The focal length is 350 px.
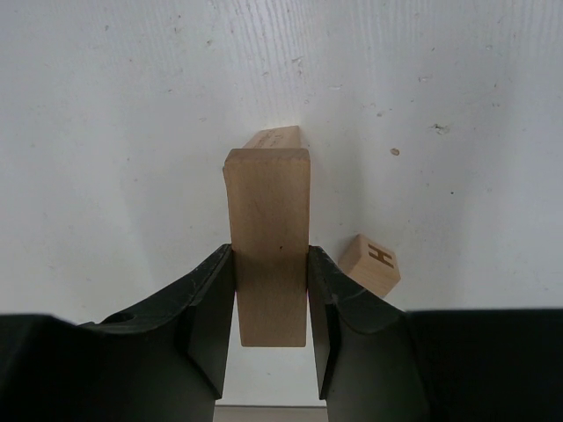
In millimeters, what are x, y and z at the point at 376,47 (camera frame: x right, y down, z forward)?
(50, -91, 185)

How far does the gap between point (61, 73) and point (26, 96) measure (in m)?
0.034

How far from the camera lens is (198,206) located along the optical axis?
0.246m

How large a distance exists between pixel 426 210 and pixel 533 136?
70 millimetres

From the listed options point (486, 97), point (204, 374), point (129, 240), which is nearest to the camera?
point (204, 374)

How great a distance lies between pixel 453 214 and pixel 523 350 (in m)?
0.206

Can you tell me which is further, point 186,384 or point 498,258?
point 498,258

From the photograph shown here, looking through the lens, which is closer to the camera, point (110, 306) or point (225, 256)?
point (225, 256)

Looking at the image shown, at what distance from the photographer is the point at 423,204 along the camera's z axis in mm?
219

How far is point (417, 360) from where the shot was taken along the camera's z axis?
0.036m

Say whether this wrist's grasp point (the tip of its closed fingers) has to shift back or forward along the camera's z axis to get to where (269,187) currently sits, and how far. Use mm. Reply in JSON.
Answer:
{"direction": "back", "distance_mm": 27}

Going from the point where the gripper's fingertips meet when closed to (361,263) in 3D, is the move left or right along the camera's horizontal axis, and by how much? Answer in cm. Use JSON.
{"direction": "right", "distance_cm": 5.4}

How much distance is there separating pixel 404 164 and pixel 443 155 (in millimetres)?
23

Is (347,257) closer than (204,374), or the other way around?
(204,374)

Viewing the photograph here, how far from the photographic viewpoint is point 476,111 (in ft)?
0.624

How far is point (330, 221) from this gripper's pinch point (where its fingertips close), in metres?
0.094

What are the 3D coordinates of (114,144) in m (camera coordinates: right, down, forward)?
(-0.117, -0.049, 0.236)

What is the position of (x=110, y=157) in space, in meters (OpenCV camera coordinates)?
(-0.122, -0.041, 0.241)

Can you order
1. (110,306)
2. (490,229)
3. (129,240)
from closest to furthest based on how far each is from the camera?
(490,229), (129,240), (110,306)

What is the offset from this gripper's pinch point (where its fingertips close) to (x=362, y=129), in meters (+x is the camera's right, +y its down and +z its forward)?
(0.053, -0.068, 0.055)

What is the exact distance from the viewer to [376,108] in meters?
0.198

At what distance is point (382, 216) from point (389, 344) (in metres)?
0.192

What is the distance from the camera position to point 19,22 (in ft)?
0.689

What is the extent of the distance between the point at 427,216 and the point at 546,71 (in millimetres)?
98

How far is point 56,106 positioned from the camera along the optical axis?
0.231 m

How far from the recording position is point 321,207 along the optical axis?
0.760ft

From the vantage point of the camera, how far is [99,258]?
0.284 m
